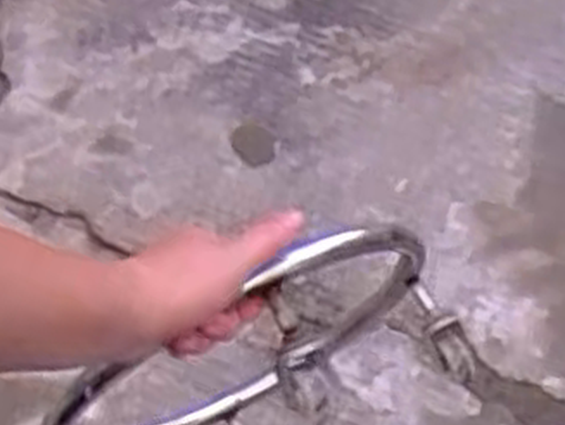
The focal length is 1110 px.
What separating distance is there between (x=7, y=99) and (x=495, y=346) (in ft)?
2.52

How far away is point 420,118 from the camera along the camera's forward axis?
64.43 inches

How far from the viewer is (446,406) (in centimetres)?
138.4

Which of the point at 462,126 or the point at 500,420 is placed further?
the point at 462,126

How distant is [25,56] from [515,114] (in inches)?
28.50

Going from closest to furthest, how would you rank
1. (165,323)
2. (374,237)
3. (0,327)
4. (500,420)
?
(0,327)
(165,323)
(374,237)
(500,420)

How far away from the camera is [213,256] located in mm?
604

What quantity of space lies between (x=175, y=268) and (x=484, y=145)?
109.1cm

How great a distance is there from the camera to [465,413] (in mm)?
1381

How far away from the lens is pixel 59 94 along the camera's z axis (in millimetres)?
1613

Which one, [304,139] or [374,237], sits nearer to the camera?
[374,237]

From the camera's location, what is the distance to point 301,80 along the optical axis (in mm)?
1631

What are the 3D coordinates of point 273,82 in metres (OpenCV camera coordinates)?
(-0.012, -0.193, 1.648)

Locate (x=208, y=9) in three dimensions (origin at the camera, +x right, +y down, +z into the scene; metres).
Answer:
(-0.114, -0.311, 1.716)

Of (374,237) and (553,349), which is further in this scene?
(553,349)

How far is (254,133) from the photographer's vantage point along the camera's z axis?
1.62 meters

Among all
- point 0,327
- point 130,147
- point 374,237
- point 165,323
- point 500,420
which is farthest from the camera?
point 130,147

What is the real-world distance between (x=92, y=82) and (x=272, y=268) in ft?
3.38

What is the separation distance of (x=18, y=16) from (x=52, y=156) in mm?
251

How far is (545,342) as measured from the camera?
1441 mm

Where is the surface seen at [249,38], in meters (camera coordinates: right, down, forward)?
(-0.049, -0.262, 1.684)

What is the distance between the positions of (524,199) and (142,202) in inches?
21.09

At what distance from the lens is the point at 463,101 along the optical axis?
1651mm
